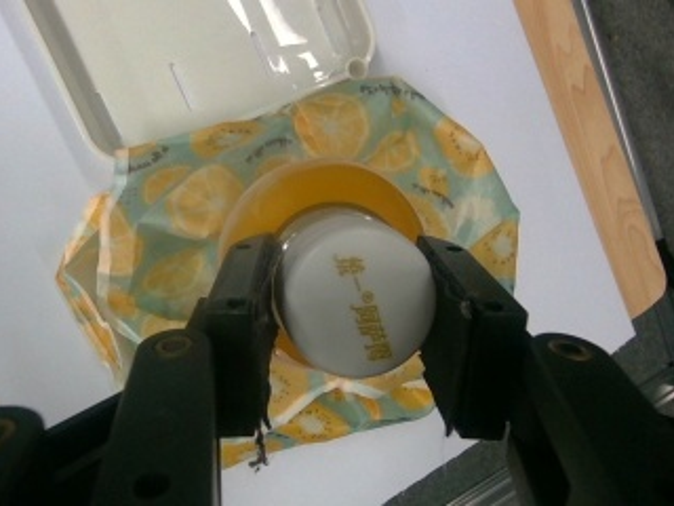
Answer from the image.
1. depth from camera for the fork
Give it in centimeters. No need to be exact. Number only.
Not visible.
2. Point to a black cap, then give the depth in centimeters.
No black cap in view.
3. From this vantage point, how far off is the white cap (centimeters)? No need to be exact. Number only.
9
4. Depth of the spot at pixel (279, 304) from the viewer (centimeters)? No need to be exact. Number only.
9
